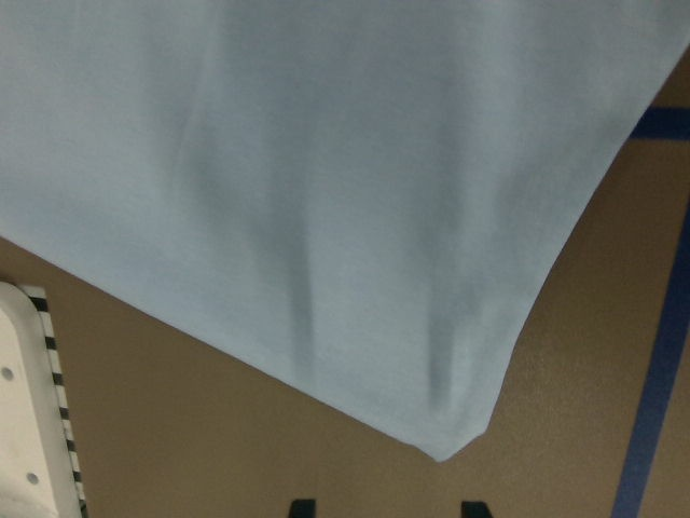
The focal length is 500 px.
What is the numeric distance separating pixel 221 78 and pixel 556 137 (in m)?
0.12

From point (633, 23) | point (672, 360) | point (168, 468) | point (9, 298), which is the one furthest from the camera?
point (168, 468)

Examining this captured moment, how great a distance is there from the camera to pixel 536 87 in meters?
0.16

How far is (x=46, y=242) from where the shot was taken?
8.23 inches

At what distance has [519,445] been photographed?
0.20m

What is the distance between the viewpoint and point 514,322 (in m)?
0.18

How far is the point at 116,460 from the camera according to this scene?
0.806ft

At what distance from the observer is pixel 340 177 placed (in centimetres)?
17.7

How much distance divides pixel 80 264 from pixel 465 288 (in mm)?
158

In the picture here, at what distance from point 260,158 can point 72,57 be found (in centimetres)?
8.0

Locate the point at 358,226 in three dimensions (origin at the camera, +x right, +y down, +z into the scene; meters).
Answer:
(0.004, -0.011, 0.181)

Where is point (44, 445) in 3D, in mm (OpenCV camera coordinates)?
(-147, 91, 242)

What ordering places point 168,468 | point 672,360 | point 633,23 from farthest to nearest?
point 168,468 → point 672,360 → point 633,23

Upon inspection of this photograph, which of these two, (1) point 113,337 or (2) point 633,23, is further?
(1) point 113,337

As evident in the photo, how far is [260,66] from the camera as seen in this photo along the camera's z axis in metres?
0.17

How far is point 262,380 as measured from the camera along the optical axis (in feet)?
0.70

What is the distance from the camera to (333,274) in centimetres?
18.8

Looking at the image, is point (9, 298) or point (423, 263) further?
point (9, 298)

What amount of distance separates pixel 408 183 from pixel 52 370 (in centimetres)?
19.0

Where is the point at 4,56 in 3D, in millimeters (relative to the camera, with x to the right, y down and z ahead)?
(-130, -76, 189)

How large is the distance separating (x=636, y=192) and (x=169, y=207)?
0.542ft

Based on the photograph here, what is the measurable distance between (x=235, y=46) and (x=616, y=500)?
22.5 centimetres

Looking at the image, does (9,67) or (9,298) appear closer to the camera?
(9,67)
